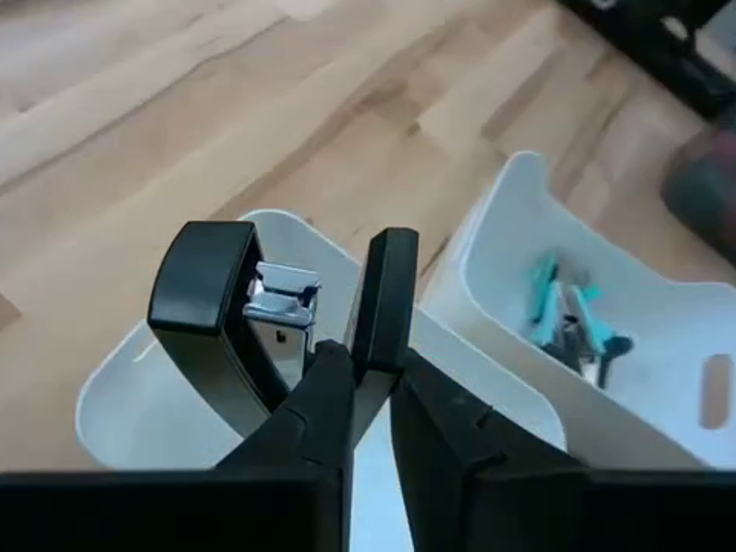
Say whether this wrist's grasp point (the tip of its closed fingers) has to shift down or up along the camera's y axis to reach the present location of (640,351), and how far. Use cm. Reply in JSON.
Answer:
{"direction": "down", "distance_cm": 3.9}

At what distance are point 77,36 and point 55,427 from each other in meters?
0.292

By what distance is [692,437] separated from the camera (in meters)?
0.322

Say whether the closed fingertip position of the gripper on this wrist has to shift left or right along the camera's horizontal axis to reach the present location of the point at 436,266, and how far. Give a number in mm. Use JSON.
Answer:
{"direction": "right", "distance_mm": 53}

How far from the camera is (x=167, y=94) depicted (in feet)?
1.225

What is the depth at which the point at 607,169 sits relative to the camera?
22.06 inches

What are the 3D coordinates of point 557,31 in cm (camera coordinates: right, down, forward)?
(24.0, -31.2, 65.5)

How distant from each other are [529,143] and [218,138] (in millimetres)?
325

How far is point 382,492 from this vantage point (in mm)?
306

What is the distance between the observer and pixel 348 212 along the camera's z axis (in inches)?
15.69

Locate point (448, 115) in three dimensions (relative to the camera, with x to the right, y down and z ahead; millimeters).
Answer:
(79, -160, 506)

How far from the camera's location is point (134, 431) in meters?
0.260

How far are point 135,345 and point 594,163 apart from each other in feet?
1.633

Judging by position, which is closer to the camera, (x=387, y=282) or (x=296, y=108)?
(x=387, y=282)

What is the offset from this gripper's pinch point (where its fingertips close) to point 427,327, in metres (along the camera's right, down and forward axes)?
(0.035, 0.012, 0.202)

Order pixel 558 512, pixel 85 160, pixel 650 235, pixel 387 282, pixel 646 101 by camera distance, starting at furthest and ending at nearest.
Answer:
1. pixel 646 101
2. pixel 650 235
3. pixel 85 160
4. pixel 387 282
5. pixel 558 512

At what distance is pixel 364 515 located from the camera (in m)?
0.296

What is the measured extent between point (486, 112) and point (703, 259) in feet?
0.896

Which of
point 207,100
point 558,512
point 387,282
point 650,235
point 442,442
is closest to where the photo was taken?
point 558,512

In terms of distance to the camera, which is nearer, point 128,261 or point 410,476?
point 410,476

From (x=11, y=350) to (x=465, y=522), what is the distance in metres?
0.286

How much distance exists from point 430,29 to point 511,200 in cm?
28.3

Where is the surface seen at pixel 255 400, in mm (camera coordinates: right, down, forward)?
(-25, 28, 109)

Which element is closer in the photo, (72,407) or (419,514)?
(419,514)

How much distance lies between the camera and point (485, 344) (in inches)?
12.27

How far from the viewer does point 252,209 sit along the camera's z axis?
1.187 ft

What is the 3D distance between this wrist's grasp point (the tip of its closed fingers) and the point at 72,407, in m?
0.226
